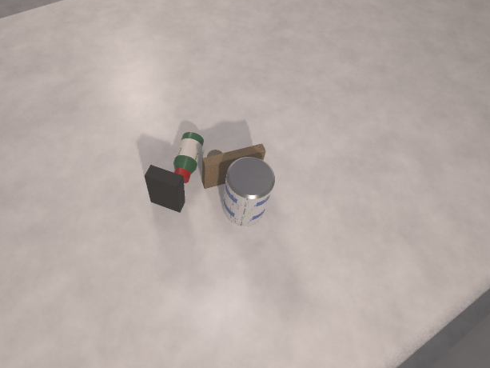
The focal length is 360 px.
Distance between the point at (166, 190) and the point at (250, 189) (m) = 0.13
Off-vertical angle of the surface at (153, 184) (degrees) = 0
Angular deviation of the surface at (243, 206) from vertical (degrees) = 0
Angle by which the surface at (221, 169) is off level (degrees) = 90
